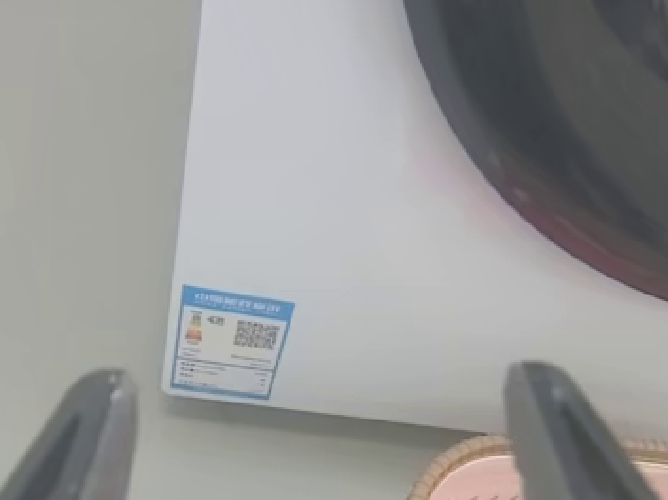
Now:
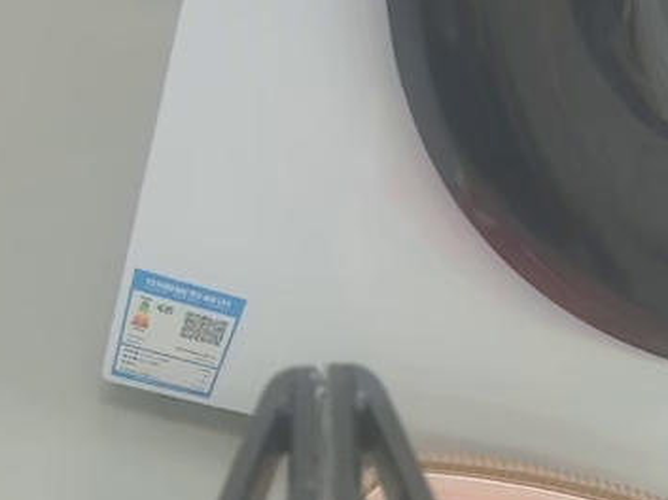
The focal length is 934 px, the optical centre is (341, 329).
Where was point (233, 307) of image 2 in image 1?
[282, 311]
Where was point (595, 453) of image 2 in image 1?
[657, 411]
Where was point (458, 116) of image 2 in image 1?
[483, 94]
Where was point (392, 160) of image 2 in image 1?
[420, 144]
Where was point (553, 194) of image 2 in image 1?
[588, 160]
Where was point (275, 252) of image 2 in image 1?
[313, 248]
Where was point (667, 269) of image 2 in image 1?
out of view
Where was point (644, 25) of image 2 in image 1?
out of view
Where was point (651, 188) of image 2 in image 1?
out of view
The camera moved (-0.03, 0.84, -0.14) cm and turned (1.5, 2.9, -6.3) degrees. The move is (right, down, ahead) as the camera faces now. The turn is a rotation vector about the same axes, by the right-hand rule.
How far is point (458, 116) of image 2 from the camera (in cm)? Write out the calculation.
Same point in image 1: (483, 94)
Lens distortion: small
Corrected for the turn = (483, 94) rotated by (-1.5, -2.9, 6.3) degrees = (458, 135)
Parallax in y = 135 − 116 = 19 px
Pixels from centre = 135 − 329 = -194 px
Depth = (focal length × move down − pixels from centre × move ahead) / parallax = (934 × 0.84 − (-194) × (-0.14)) / 19 = (784.56 − 27.16) / 19 = 757.4 / 19 = 39.9 cm
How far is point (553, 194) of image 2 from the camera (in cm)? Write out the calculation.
Same point in image 1: (588, 160)
Lens distortion: small
Corrected for the turn = (588, 160) rotated by (-1.5, -2.9, 6.3) degrees = (553, 212)
Parallax in y = 212 − 194 = 18 px
Pixels from centre = 212 − 329 = -117 px
Depth = (focal length × move down − pixels from centre × move ahead) / parallax = (934 × 0.84 − (-117) × (-0.14)) / 18 = (784.56 − 16.38) / 18 = 768.18 / 18 = 42.7 cm
